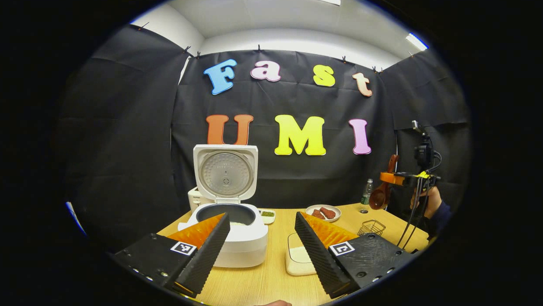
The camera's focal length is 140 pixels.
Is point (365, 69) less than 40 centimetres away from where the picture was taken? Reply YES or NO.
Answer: NO
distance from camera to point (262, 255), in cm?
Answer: Around 25.5 centimetres.
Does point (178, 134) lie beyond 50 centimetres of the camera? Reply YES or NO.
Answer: YES
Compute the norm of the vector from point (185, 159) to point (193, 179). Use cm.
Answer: Close to 15.7 centimetres.
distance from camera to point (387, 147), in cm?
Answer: That's 88.0 centimetres.
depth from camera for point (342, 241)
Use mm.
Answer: About 76 millimetres from the camera.
